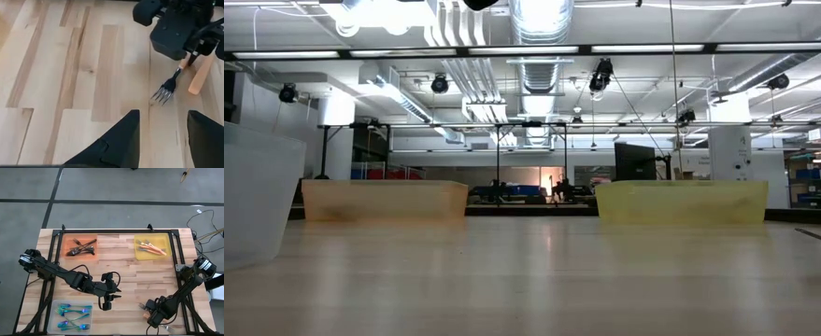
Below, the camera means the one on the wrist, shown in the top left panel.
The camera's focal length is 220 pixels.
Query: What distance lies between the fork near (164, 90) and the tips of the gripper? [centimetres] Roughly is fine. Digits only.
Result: 27
